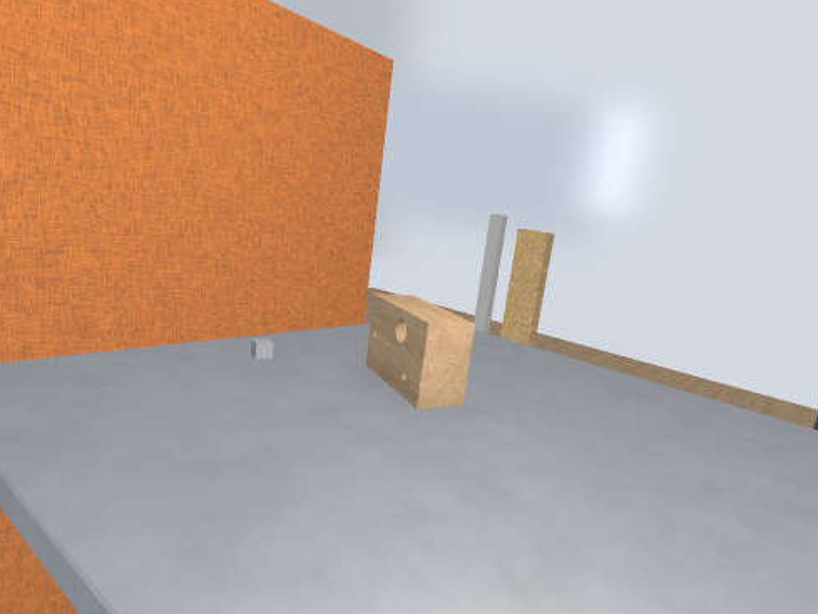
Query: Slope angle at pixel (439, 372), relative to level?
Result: around 90°
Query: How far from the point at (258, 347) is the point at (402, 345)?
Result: around 21 centimetres
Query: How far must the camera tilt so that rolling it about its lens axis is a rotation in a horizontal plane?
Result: around 80°
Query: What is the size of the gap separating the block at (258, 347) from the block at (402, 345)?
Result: around 13 centimetres
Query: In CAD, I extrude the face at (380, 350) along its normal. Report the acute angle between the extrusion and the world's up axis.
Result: around 90°
